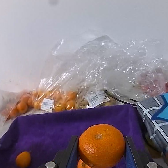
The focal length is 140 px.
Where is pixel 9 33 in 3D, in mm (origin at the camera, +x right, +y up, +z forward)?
(-296, 209, 452)

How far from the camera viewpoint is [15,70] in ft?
1.688

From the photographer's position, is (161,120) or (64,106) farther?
(64,106)

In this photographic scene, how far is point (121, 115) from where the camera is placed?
0.927 feet

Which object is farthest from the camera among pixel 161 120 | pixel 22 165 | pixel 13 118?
pixel 13 118

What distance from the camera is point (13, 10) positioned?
40.9cm

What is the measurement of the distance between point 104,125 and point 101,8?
1.211 ft

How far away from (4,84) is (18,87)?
0.096 meters

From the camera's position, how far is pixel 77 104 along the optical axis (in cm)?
36.4

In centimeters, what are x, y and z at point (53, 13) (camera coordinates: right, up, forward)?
(-10.4, 23.5, 39.6)

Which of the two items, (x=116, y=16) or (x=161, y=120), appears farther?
(x=116, y=16)

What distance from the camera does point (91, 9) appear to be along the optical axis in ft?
1.217

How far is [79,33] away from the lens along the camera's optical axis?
41.0 cm

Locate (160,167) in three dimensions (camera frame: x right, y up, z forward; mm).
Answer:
(45, -49, 60)

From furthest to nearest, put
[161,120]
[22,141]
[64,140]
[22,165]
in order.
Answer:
1. [22,141]
2. [64,140]
3. [22,165]
4. [161,120]

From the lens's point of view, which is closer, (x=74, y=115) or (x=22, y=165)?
(x=22, y=165)

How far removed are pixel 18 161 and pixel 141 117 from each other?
0.917ft

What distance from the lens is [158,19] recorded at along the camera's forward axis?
334mm

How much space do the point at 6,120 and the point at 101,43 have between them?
16.32 inches

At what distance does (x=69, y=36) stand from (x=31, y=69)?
195mm

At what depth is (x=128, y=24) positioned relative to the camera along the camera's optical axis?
36.5cm

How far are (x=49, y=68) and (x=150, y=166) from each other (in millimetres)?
447

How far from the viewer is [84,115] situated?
0.317 meters
